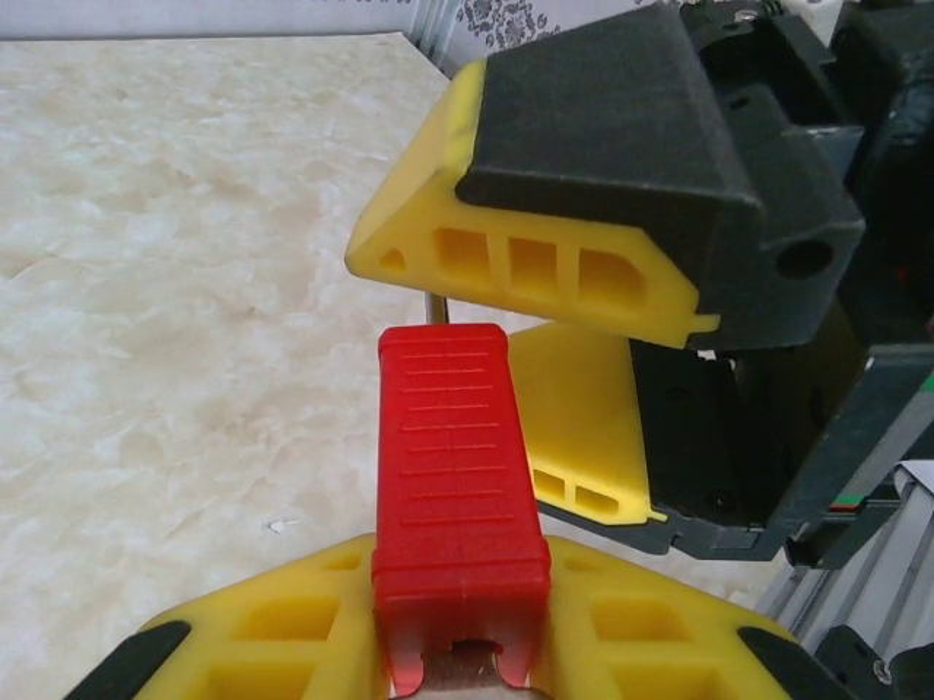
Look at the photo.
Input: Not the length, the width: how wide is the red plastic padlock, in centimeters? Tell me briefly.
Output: Maybe 2.0 cm.
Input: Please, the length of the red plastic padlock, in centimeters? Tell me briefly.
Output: Probably 4.6 cm.
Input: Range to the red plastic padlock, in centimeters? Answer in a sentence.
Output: The red plastic padlock sits about 7.5 cm away.
